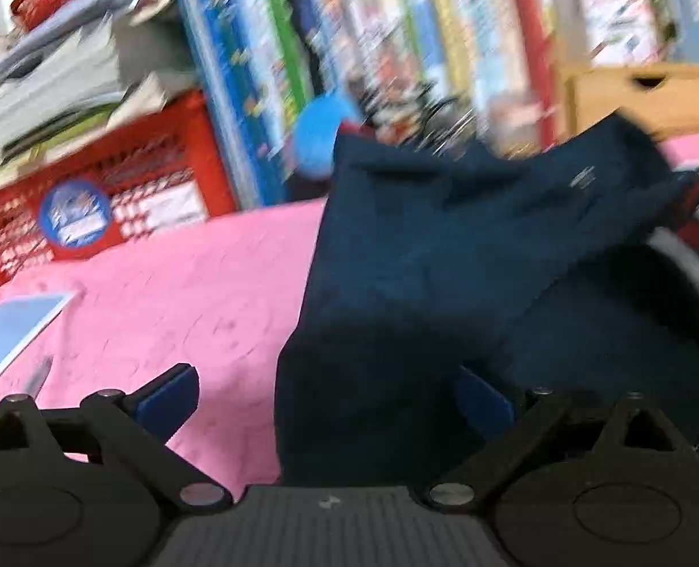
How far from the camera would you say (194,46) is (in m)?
0.326

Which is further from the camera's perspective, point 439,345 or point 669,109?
point 669,109

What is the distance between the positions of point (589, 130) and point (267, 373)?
12.76 inches

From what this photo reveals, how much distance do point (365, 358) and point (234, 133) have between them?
312mm

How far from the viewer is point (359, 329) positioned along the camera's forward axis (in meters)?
0.141

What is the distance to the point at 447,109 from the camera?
0.411 meters

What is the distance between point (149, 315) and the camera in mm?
280

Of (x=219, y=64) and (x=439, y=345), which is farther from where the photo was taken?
(x=219, y=64)

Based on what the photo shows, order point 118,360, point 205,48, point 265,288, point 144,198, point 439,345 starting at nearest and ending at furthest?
point 439,345
point 118,360
point 265,288
point 205,48
point 144,198

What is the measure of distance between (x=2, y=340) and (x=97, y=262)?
131mm

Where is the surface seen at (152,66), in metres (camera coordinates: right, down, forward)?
(-0.164, -0.182, 0.298)

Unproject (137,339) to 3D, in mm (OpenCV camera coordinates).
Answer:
(-141, 38, 258)

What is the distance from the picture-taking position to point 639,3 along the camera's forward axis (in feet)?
1.058

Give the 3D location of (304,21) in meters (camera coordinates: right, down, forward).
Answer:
(-0.040, -0.247, 0.349)

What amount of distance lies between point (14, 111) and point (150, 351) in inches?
10.77

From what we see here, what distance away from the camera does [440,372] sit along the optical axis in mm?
131

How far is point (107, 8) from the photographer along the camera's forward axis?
0.887 feet

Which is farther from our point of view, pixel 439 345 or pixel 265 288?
pixel 265 288

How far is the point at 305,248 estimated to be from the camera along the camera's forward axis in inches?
12.55

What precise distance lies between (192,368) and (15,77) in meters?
0.401

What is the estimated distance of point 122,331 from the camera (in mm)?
270

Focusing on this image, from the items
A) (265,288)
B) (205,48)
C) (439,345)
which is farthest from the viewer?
(205,48)

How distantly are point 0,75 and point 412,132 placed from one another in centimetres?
44.5
